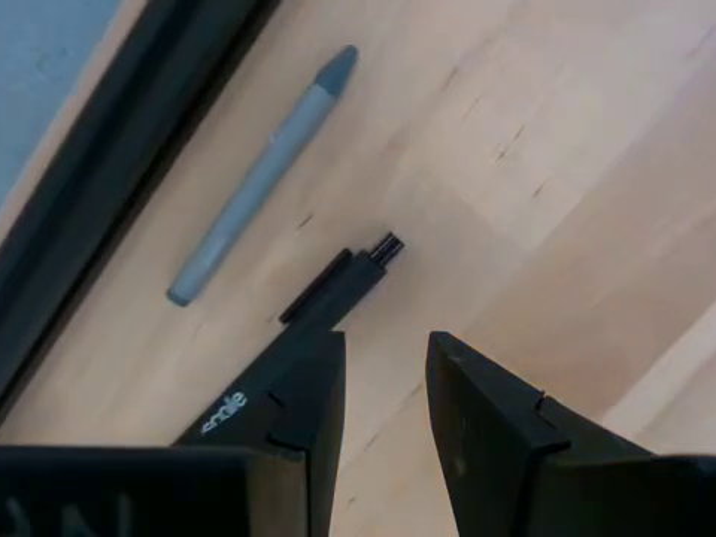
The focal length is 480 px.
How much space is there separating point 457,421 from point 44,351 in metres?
0.14

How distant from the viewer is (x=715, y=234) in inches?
5.20

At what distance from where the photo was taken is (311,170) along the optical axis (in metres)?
0.14

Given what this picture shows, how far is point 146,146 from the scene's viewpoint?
0.12 meters

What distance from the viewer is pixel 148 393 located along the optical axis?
154 millimetres

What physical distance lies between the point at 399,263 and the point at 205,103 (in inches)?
2.77

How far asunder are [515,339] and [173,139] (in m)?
0.11

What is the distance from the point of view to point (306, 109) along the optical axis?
13.2cm

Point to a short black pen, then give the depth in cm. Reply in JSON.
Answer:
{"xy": [340, 281], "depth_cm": 13.8}

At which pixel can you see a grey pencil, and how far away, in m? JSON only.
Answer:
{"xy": [261, 170], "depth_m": 0.135}

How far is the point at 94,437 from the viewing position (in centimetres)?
15.8

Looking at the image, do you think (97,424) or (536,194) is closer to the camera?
(536,194)

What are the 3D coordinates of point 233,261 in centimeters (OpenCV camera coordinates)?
(-3.8, -0.2, 14.5)

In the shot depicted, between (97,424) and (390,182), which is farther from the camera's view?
(97,424)

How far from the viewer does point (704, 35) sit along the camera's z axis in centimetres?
12.5

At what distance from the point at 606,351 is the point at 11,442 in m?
0.20

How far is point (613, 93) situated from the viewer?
129 mm

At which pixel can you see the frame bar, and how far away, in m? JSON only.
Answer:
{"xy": [87, 224], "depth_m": 0.128}

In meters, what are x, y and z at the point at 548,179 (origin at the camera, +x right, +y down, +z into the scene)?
(0.052, -0.024, 0.133)
